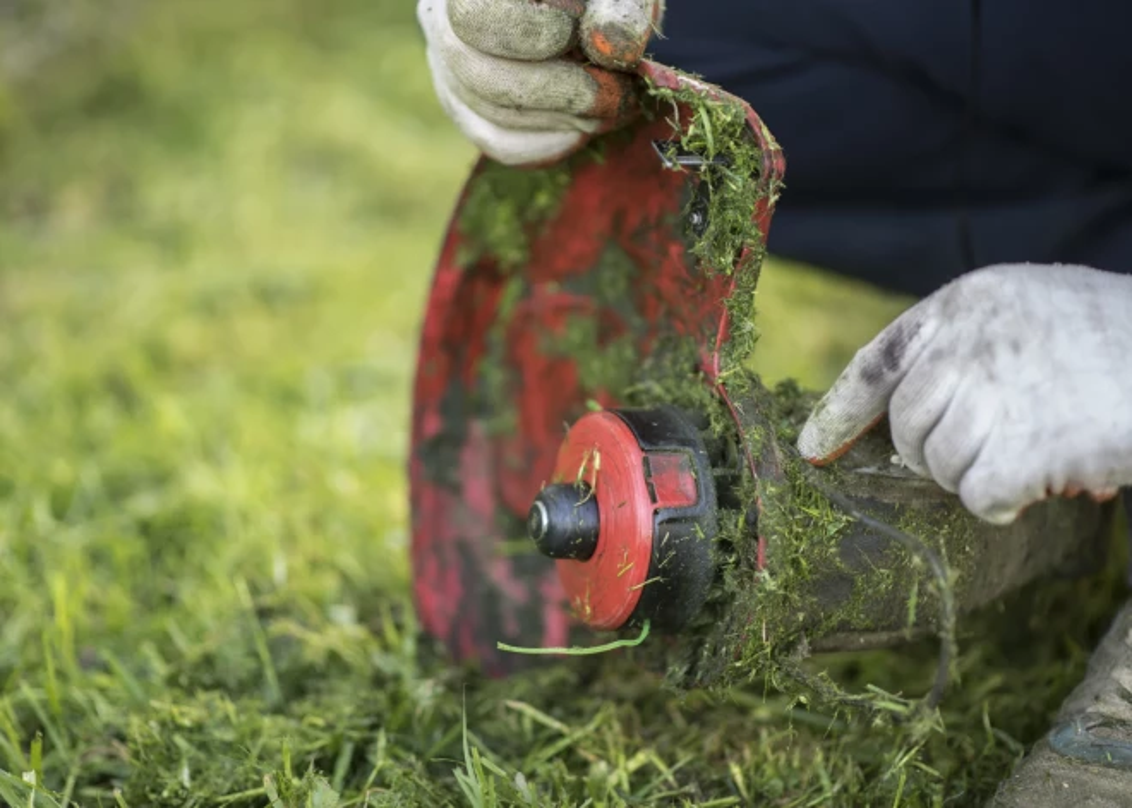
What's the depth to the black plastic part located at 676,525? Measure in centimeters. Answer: 70.7 centimeters
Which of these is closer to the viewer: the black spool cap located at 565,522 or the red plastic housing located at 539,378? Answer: the black spool cap
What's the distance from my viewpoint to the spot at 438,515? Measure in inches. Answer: 36.2 inches
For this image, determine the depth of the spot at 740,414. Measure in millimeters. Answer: 719 millimeters
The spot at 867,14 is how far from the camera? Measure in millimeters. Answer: 904 millimeters
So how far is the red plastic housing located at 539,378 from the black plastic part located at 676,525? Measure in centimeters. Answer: 21.1 centimeters
